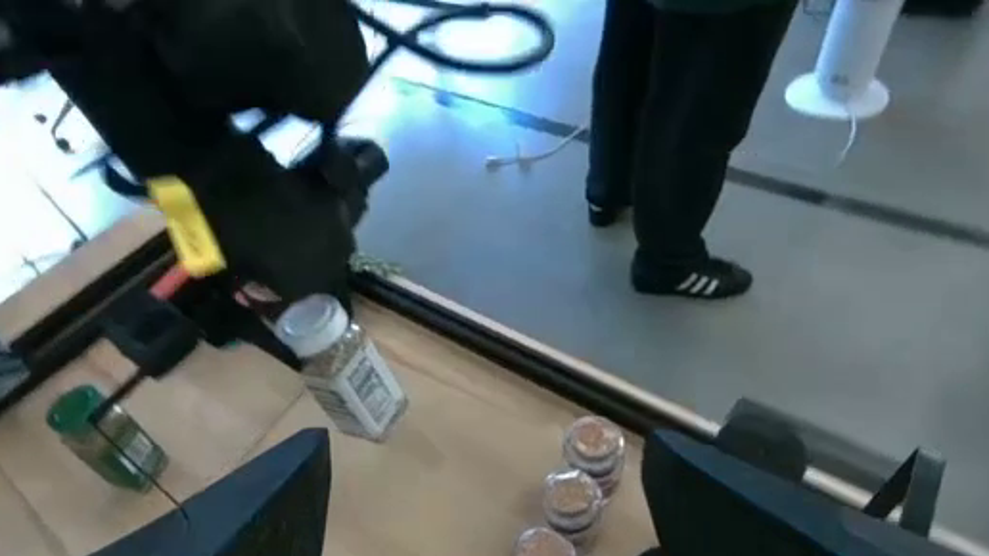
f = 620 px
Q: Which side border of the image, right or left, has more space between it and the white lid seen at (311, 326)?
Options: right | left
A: right
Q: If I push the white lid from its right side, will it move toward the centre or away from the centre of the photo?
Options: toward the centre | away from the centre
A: away from the centre
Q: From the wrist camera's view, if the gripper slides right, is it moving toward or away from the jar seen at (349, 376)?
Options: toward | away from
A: away from
